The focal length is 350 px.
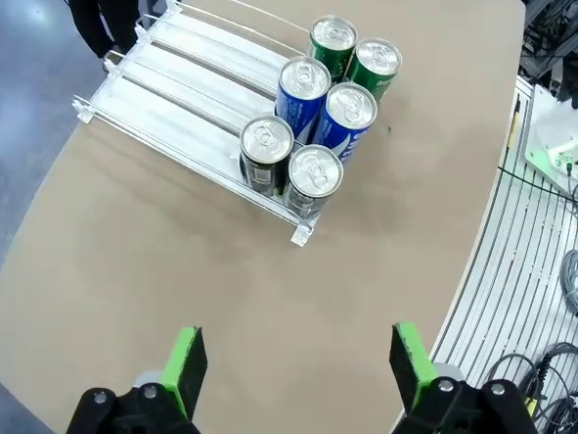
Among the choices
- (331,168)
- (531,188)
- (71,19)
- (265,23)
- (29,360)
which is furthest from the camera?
(71,19)

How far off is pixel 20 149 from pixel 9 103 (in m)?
0.333

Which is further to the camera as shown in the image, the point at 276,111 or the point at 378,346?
the point at 378,346

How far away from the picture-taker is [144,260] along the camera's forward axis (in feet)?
1.386

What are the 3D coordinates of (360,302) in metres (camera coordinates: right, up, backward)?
(0.091, -0.109, -0.435)

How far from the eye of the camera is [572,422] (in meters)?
0.499

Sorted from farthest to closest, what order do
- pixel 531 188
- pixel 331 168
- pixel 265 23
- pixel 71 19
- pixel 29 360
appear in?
pixel 71 19, pixel 531 188, pixel 265 23, pixel 29 360, pixel 331 168

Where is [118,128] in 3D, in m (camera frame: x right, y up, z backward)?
(-0.242, 0.125, -0.451)

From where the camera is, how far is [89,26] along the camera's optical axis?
1.113 m

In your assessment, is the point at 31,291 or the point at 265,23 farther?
the point at 265,23

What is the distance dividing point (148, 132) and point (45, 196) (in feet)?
0.600

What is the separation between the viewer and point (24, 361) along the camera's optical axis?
373 millimetres

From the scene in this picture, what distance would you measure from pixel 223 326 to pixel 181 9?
19.75 inches

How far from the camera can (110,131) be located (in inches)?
17.84

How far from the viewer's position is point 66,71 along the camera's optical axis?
56.39 inches

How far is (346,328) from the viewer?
0.427 m

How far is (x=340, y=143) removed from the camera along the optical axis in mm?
363

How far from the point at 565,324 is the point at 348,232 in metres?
0.595

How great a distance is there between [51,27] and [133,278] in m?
1.969

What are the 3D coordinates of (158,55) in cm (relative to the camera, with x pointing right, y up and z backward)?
(-20.0, 24.7, -47.6)

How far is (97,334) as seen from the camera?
1.300ft

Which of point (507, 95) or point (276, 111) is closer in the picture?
point (276, 111)

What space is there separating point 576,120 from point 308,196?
653 millimetres
